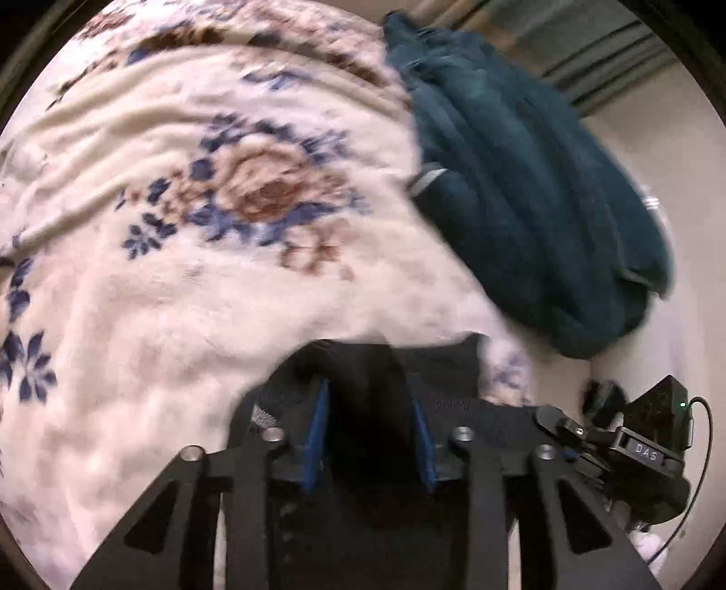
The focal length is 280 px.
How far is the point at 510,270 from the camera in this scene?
1.072 feet

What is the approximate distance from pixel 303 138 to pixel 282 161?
0.146 ft

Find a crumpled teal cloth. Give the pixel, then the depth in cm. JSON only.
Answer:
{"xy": [536, 218], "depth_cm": 30.9}

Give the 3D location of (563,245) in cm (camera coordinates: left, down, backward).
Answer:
(-27.1, -8.5, -30.5)

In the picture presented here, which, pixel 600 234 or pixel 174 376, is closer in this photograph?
pixel 174 376

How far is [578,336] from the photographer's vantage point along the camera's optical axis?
0.328 metres

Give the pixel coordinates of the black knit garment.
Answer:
[363, 372]

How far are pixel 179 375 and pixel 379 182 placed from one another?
269mm

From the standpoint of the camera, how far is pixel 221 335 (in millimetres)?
167

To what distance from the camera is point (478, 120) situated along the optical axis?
1.056ft

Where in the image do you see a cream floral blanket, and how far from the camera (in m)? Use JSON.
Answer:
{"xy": [204, 281], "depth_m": 0.170}

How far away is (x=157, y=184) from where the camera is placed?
160 millimetres

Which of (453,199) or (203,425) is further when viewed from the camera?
(453,199)

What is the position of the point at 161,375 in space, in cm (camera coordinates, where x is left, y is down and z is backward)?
(12.9, 4.2, -13.6)

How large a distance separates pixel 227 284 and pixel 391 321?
142mm

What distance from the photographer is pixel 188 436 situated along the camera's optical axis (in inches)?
5.28

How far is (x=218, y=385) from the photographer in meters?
0.157

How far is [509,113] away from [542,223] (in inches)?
7.68

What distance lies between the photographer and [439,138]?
341 mm

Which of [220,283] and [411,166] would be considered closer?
[220,283]
